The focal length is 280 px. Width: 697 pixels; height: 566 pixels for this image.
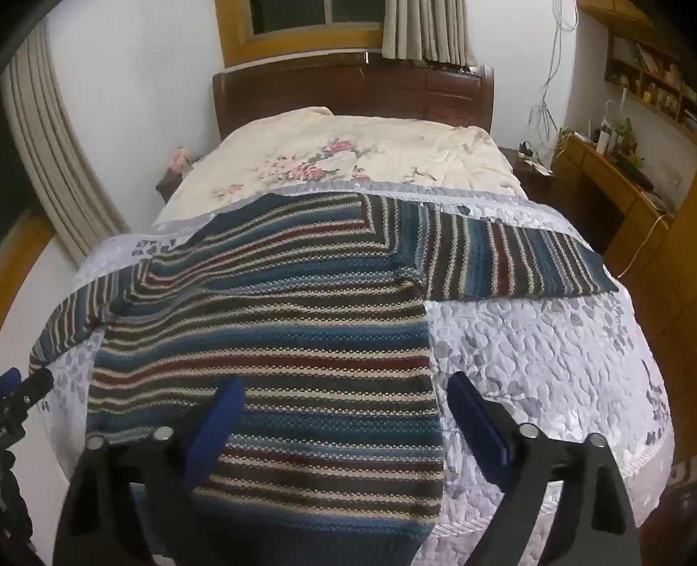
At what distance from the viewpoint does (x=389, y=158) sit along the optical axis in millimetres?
1040

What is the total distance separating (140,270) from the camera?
16.65 inches

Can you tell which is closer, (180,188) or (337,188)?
(337,188)

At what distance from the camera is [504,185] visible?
1.001 m

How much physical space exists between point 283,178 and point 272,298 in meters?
0.817

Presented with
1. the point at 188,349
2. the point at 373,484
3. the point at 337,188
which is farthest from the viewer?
the point at 337,188

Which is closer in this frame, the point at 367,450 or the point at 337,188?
the point at 367,450

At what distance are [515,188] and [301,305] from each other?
3.787ft

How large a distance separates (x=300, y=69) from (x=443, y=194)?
4.835 feet

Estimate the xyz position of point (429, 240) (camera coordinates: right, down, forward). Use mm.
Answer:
(117, -62, 383)

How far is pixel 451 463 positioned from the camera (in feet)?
0.707

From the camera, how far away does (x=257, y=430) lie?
8.79 inches

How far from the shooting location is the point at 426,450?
22.0 cm

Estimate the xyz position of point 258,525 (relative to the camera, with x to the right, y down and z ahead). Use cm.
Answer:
(-8.3, 22.0, 16.7)

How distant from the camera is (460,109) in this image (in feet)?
4.450

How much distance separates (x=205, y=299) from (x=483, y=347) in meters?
0.350

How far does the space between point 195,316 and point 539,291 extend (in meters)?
0.453

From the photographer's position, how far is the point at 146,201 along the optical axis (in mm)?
1440

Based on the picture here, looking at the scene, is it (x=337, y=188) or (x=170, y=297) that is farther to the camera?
(x=337, y=188)

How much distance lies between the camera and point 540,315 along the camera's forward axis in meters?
0.297

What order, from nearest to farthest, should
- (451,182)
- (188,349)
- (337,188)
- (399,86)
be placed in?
(188,349) → (337,188) → (451,182) → (399,86)

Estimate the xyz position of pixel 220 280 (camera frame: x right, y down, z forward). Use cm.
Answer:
(-17.6, -0.5, 34.7)

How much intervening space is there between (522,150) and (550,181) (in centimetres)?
29.8
